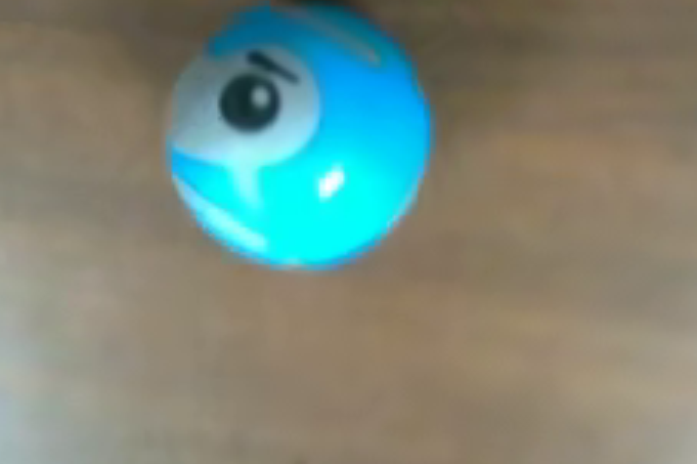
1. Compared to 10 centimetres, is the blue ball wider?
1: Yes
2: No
2: No
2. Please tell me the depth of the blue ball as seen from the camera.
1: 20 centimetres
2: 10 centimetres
1: 20 centimetres
